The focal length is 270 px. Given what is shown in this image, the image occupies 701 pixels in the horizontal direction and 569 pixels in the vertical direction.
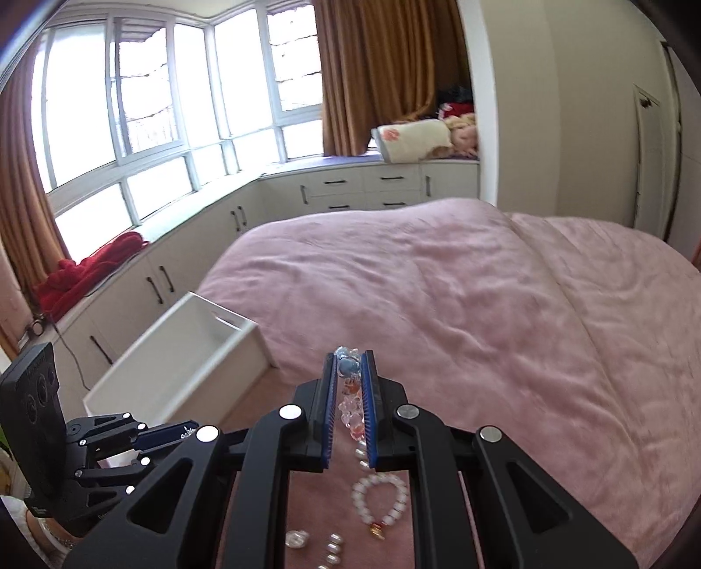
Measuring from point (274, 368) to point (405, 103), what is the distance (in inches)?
79.68

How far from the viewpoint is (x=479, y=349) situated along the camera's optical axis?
0.351 m

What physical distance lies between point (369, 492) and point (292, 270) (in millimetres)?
477

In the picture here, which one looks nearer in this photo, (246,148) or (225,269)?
(225,269)

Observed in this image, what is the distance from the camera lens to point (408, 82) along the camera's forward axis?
1495 mm

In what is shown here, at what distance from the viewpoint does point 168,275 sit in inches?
37.81

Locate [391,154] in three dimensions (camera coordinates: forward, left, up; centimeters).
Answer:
(140.4, -23.8, 79.2)

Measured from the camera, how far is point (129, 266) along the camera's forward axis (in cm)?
75.1

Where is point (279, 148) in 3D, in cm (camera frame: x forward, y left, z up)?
(206.8, 62.2, 125.4)

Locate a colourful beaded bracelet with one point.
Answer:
[349, 372]

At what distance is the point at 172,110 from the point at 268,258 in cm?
190.0

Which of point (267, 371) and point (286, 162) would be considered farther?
point (286, 162)

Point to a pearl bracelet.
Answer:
[380,499]

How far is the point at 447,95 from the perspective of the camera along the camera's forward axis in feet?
4.675

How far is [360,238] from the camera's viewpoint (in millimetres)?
670

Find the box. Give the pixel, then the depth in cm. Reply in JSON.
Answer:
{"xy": [184, 350], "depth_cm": 41.1}

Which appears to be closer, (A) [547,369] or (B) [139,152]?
(A) [547,369]

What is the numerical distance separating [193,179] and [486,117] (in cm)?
209.1

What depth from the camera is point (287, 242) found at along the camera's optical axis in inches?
27.79

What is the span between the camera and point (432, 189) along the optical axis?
151.8 cm
